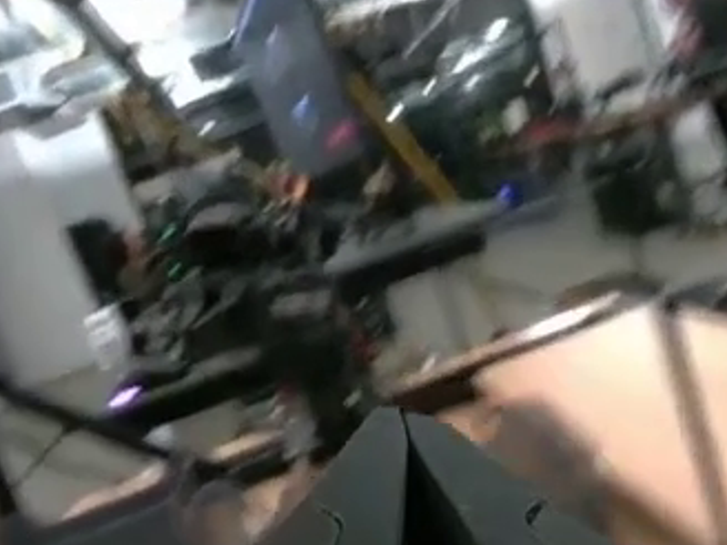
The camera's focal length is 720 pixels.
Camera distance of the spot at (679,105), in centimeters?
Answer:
445.4 centimeters
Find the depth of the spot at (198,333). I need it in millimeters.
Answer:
528 millimeters
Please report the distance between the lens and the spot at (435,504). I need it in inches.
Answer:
3.2 inches
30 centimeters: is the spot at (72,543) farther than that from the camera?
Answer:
Yes
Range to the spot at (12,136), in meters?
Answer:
4.468 meters
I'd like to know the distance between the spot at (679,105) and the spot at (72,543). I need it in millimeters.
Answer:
4624 millimeters
